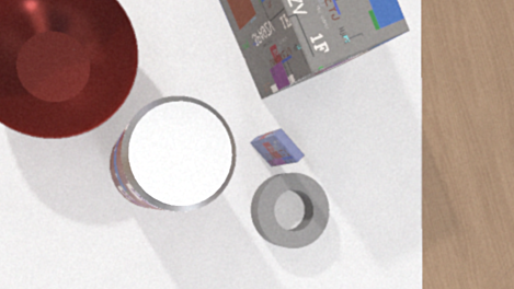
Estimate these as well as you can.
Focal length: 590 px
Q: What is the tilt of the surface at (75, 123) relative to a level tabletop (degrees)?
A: 50
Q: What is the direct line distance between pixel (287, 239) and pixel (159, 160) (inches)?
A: 6
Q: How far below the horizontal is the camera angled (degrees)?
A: 72
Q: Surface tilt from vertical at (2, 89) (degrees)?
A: 49
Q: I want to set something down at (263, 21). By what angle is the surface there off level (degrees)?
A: 90
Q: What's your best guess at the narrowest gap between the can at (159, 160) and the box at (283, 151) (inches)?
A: 2
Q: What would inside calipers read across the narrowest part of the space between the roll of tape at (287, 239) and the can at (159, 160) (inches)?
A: 2
